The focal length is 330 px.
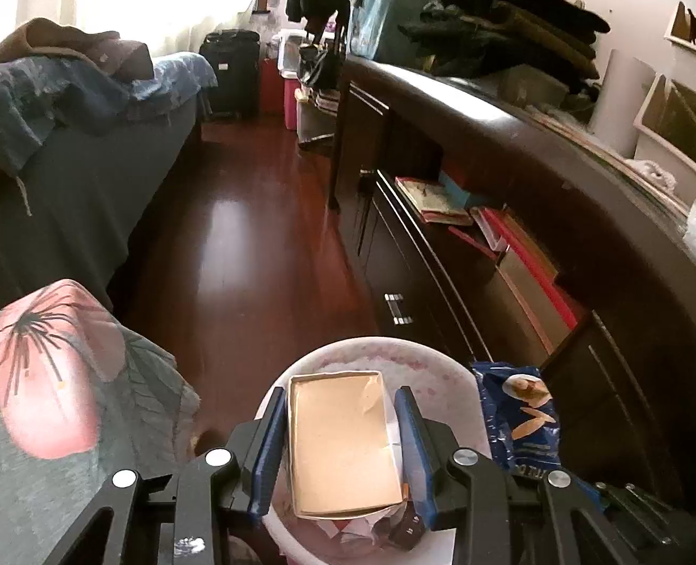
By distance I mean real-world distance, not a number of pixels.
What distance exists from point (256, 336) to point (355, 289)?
0.344 metres

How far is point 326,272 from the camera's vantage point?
3.447ft

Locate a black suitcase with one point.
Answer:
[229, 71]

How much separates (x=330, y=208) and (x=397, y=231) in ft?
2.278

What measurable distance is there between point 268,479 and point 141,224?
132.4 centimetres

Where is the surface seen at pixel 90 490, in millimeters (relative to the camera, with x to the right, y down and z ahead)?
(-124, 96, 93)

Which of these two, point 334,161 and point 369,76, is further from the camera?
point 334,161

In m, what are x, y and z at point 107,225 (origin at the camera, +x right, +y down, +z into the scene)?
(-0.570, -0.152, 0.607)

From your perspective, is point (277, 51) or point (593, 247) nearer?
point (593, 247)

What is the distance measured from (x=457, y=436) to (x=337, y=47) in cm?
150.8

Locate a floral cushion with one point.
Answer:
(39, 388)

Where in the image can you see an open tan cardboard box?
(340,441)

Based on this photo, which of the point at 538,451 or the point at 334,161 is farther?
the point at 334,161

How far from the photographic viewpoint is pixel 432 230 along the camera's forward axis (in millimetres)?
588

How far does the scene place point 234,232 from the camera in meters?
1.146

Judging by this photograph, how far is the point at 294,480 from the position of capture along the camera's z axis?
92 millimetres

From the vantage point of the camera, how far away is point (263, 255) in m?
1.069

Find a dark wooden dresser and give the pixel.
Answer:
[478, 171]

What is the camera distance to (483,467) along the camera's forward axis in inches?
2.65

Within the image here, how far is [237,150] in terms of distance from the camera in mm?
1733

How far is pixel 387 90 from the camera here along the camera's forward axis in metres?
0.638
